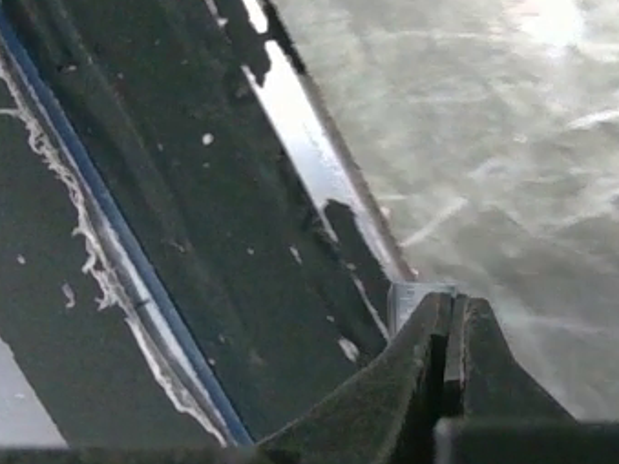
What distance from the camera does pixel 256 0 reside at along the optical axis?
0.160 metres

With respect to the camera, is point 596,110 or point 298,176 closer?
point 596,110

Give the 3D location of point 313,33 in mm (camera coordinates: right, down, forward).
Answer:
(1, -38, 156)

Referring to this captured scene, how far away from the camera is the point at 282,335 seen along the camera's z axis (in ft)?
0.605

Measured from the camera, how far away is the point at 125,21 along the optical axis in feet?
0.579

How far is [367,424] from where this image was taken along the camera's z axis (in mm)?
88

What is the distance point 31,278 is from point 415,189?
0.348ft

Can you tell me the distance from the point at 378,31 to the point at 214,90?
0.131 ft

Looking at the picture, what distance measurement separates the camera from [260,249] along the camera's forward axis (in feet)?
0.588

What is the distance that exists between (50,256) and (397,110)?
0.324 feet

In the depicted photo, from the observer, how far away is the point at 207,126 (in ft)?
0.575

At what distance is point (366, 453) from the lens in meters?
0.078

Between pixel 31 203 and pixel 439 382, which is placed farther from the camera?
pixel 31 203

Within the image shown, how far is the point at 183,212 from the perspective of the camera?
0.610 feet

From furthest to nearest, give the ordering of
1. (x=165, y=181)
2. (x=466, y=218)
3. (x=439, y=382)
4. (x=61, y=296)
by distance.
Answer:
(x=61, y=296), (x=165, y=181), (x=466, y=218), (x=439, y=382)

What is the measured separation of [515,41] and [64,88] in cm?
10.3

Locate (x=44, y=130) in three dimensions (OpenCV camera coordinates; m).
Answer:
(-0.058, -0.023, 0.194)

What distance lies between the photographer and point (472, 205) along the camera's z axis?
15.1 centimetres

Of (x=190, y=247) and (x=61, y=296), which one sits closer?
(x=190, y=247)

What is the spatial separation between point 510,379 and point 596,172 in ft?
0.176

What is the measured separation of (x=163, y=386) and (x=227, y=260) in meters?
0.038

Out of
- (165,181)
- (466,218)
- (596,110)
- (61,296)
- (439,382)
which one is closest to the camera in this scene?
(439,382)

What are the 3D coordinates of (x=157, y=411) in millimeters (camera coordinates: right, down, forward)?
(-36, 44, 207)
